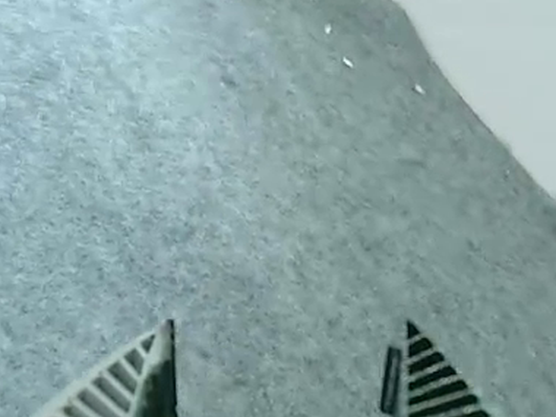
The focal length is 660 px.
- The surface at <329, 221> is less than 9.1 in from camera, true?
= no
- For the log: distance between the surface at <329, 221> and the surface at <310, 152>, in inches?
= 2.4
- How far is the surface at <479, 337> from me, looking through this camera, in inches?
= 15.7
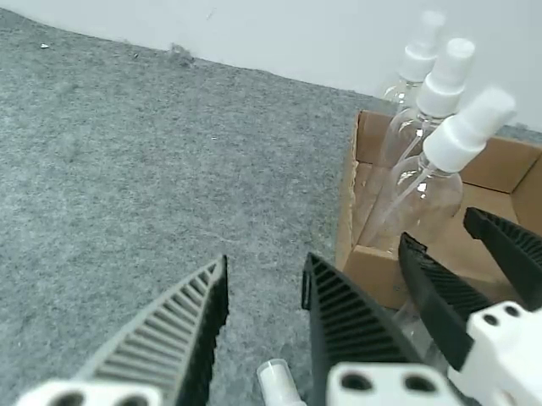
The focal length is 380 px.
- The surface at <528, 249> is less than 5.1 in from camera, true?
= no
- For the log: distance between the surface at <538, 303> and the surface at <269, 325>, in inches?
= 5.5
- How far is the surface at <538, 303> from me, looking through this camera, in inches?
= 6.8
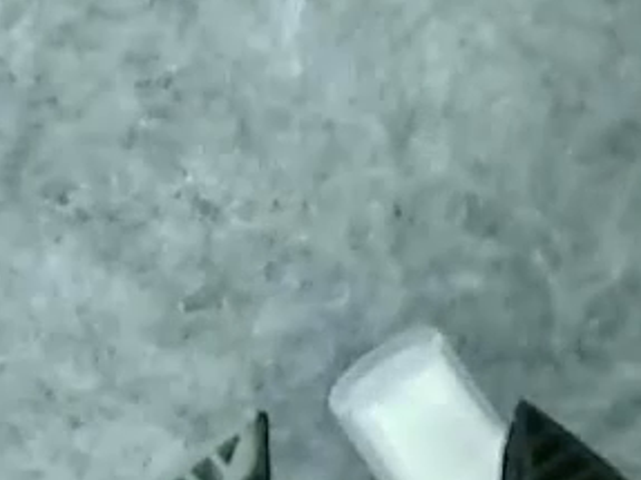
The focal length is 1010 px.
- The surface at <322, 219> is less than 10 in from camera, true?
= yes
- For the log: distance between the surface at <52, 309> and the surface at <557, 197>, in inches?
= 2.8
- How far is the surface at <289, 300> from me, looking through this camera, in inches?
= 5.4
